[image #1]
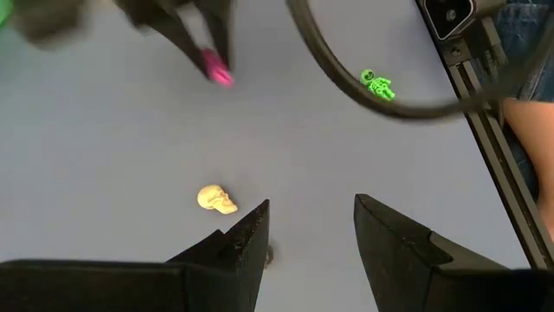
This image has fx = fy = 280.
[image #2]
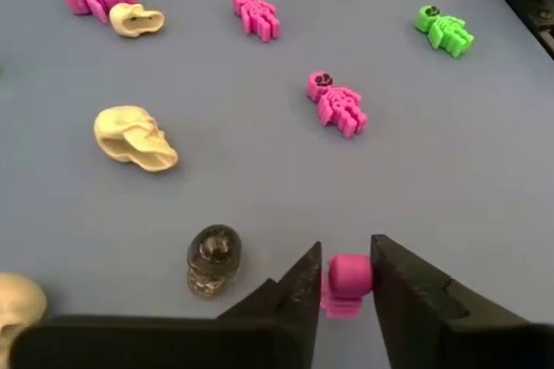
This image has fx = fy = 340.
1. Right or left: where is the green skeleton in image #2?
right
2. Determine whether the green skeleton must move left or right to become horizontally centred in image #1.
left
